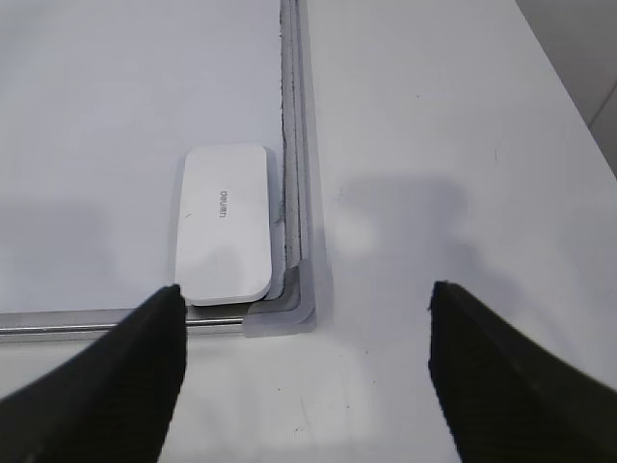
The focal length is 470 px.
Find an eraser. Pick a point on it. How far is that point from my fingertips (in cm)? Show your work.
Where the fingertips would meet: at (306, 313), depth ~ 12.1 cm
Eraser: at (225, 224), depth ~ 32.7 cm
Forward = object depth - fingertip depth = 32.7 - 12.1 = 20.6 cm
Right of the fingertips ~ -5.8 cm
Down from the fingertips ~ -1.8 cm
Distance = sqrt(forward**2 + right**2 + down**2) = sqrt(20.6**2 + (-5.8)**2 + (-1.8)**2) = 21.5 cm
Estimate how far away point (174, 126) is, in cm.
41.9
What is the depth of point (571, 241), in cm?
35.6
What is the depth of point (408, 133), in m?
0.422
